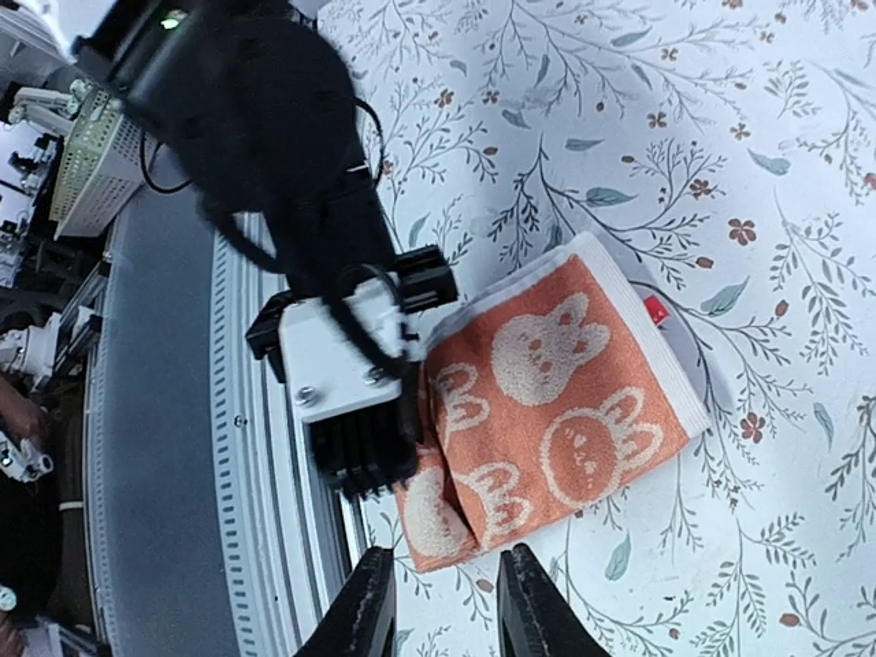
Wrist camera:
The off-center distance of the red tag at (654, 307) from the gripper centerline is 11.3 cm right.
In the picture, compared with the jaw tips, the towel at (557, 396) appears higher.
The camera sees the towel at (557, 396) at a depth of 23.2 cm.
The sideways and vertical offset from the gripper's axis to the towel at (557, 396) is 5.9 cm right and 4.4 cm down.
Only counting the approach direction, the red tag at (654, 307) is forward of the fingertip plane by 15.0 cm.
